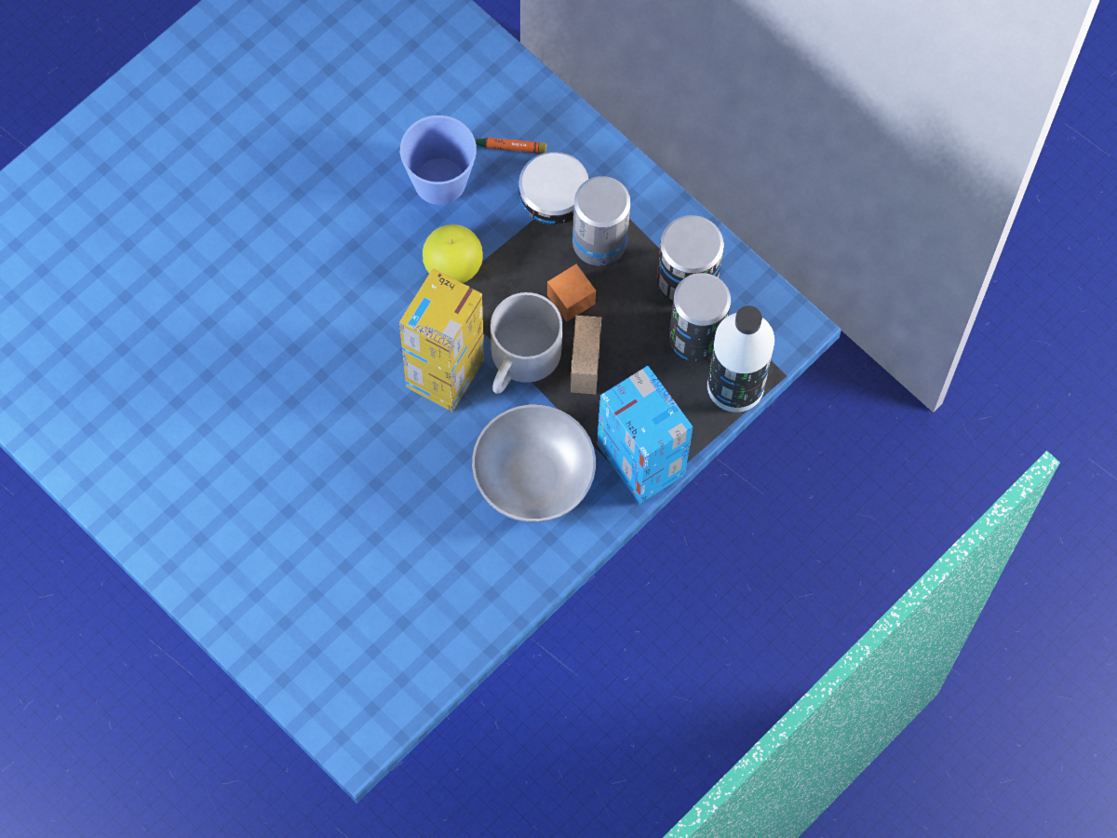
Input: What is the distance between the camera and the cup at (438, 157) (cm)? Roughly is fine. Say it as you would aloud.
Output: Three hundred fifty centimetres
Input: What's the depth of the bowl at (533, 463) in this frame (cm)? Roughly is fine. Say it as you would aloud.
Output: Three hundred thirty-seven centimetres
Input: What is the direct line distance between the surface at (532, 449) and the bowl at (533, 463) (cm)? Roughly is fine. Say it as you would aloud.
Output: Two centimetres
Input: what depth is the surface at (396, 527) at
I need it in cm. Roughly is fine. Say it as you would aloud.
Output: Three hundred thirty-four centimetres
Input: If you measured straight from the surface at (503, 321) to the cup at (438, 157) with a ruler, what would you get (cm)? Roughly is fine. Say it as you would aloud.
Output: Twenty-four centimetres
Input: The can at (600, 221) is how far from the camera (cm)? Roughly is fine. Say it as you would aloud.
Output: Three hundred thirty-five centimetres
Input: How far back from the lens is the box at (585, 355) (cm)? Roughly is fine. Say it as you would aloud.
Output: Three hundred thirty-five centimetres
